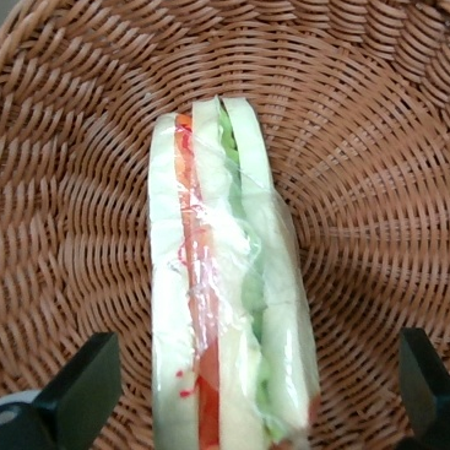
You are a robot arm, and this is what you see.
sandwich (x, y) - [222, 292]
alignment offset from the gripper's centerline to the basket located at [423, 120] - right by 3.0 inches, up by 2.4 inches
